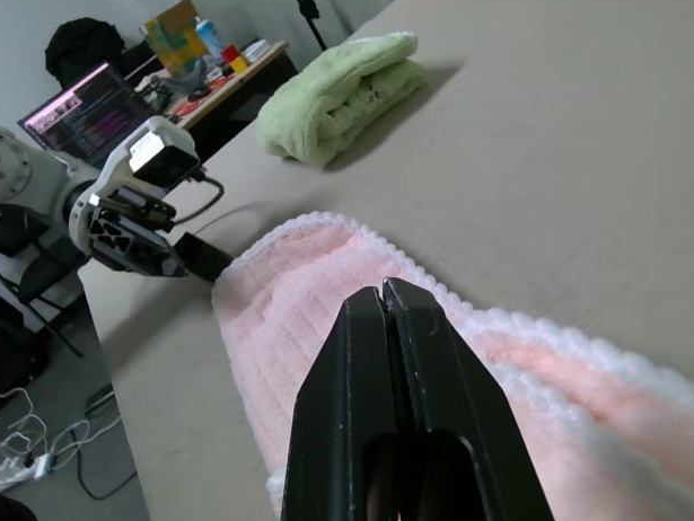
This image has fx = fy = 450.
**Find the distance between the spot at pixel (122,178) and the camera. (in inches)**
12.9 inches.

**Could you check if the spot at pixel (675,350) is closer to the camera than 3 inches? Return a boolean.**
false

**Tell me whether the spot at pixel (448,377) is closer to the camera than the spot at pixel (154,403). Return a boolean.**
true

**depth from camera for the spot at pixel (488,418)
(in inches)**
2.4 inches or so.

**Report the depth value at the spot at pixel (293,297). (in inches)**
Looks like 10.4 inches.

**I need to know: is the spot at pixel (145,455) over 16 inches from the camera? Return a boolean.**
false

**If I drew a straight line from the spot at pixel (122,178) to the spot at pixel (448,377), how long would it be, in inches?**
Roughly 13.0 inches in a straight line.

